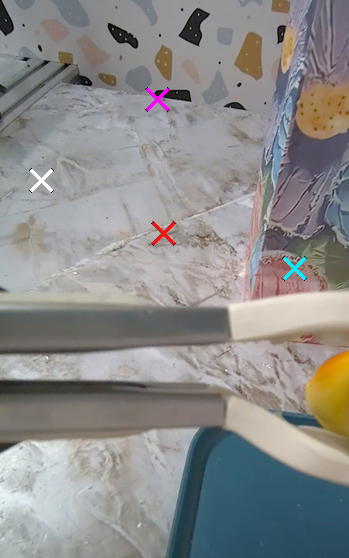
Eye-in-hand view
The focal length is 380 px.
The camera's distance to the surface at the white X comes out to 43.5 centimeters.
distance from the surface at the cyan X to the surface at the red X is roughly 16.7 centimeters
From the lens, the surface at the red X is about 37.4 centimeters away.
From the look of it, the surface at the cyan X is 22.9 centimeters from the camera.
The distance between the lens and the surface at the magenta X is 62.7 centimeters.
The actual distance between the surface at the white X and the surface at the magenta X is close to 26.9 centimeters.
